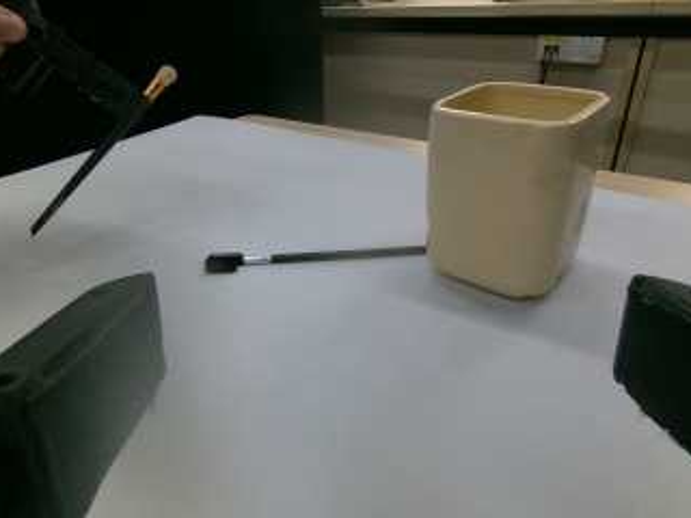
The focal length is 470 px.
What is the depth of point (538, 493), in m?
0.183
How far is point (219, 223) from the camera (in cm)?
40.2
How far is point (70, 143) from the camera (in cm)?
90.3
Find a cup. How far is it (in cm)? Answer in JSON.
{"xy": [515, 132], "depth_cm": 23.3}
